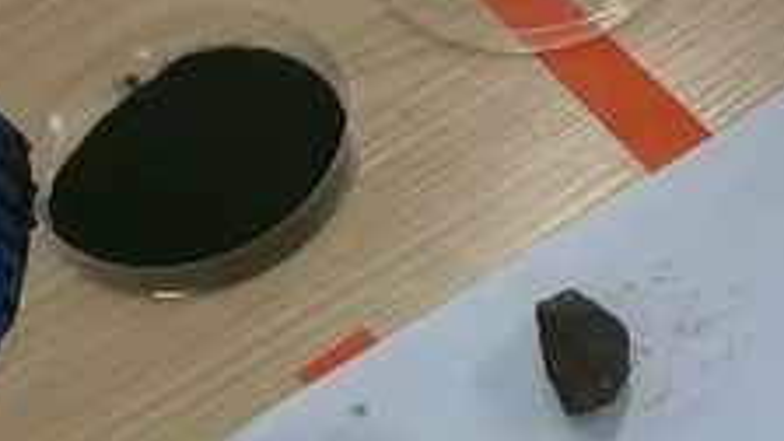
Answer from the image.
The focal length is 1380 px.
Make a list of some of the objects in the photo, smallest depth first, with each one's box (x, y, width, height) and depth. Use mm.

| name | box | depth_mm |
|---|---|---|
| dark rock | [536, 290, 94, 126] | 298 |
| black powder | [46, 46, 300, 220] | 367 |
| petri dish | [38, 7, 316, 291] | 367 |

